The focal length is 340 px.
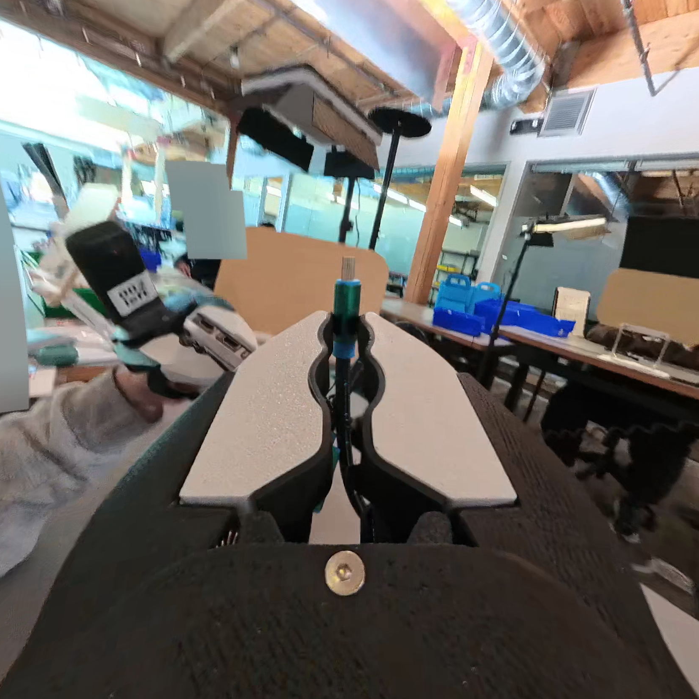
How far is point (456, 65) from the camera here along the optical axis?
291.6 centimetres

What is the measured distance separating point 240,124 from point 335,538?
2.736 feet

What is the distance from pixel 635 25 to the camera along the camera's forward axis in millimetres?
2167

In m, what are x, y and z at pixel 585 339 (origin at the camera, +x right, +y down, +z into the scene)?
(1.409, -0.064, 2.031)

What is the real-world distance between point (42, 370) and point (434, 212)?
2954 mm

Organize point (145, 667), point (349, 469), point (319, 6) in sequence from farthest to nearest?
point (319, 6) → point (349, 469) → point (145, 667)

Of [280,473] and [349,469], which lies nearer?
[280,473]

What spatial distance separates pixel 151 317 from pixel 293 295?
0.39 m

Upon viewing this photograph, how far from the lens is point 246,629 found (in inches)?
1.80

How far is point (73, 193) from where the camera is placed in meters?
4.41

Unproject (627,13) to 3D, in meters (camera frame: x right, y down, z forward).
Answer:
(1.774, -2.143, 2.092)

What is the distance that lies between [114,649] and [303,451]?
0.04 m

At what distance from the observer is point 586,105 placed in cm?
317.3

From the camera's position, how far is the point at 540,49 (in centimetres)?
239.7

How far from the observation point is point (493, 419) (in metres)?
0.08

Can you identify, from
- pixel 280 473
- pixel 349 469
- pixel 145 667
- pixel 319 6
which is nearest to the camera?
pixel 145 667

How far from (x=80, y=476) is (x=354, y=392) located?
2.126 ft

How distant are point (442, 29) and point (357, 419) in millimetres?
3392

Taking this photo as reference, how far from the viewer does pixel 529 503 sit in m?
0.06

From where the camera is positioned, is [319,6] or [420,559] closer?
[420,559]

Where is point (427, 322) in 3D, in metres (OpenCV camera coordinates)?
(0.485, -0.172, 2.113)

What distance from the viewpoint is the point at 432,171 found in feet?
14.63
